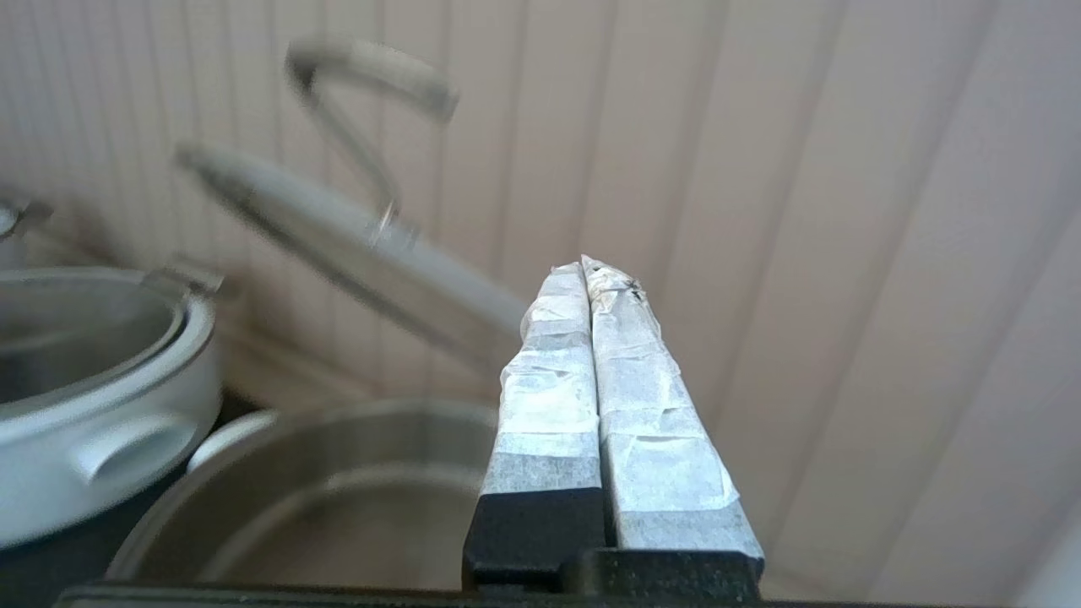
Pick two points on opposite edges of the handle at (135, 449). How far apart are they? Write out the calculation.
True size: about 5.4 cm
Opposite edges: (126, 421), (145, 479)
Size in pixels = sqrt((145 - 126)^2 + (479 - 421)^2) = 61 px
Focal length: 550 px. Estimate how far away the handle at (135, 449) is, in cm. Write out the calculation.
Distance = focal length * true size / size in pixels = 550 * 5.4 / 61 = 48.7 cm
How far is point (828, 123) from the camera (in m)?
0.351
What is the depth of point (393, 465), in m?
0.494
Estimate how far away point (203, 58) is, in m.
0.629
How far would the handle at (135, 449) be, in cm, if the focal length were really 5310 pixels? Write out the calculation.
Distance = focal length * true size / size in pixels = 5310 * 5.4 / 61 = 470.1 cm
